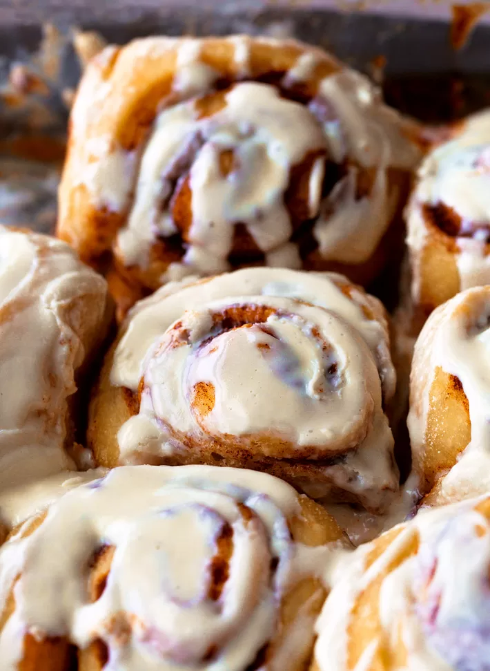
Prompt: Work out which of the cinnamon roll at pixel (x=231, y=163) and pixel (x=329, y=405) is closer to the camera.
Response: Pixel (x=329, y=405).

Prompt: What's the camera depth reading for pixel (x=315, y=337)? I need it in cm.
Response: ~21.1 cm.

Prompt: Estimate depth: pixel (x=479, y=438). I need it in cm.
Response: ~20.0 cm.

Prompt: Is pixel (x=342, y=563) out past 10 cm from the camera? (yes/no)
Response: Yes.

